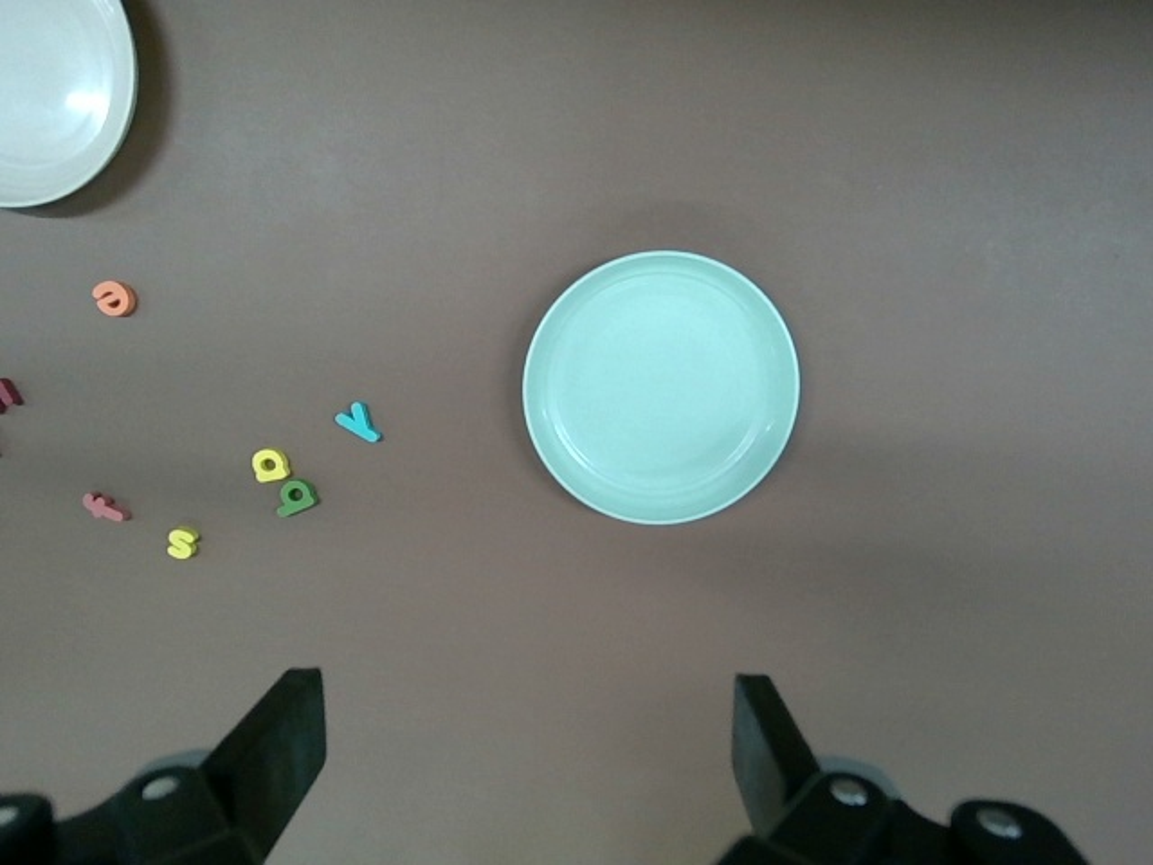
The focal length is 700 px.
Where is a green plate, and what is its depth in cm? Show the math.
Position in the image: (662, 377)
Endpoints: (523, 387), (798, 387)
Size in pixels = 798 - 523 = 275 px
Physical size: about 19.9 cm
Depth = focal length * physical size / size in pixels = 700 * 19.9 / 275 = 50.7 cm
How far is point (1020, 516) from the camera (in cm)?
54.1
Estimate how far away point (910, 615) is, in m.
0.560
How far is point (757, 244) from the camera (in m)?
0.504
